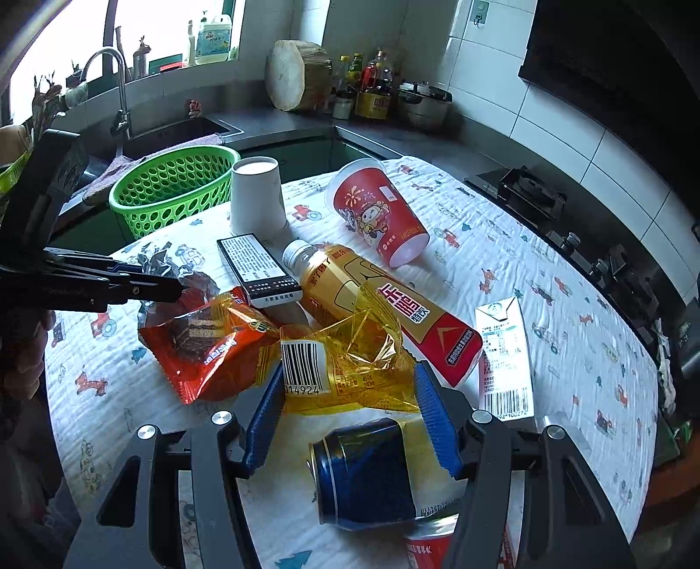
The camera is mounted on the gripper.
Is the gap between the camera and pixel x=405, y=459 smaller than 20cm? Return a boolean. True
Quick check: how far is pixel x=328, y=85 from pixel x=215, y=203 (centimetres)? 61.6cm
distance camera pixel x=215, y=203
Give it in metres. 0.397m
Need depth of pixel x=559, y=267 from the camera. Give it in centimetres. 39.2cm
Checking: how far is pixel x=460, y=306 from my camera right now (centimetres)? 28.1cm
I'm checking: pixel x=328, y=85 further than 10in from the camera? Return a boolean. True
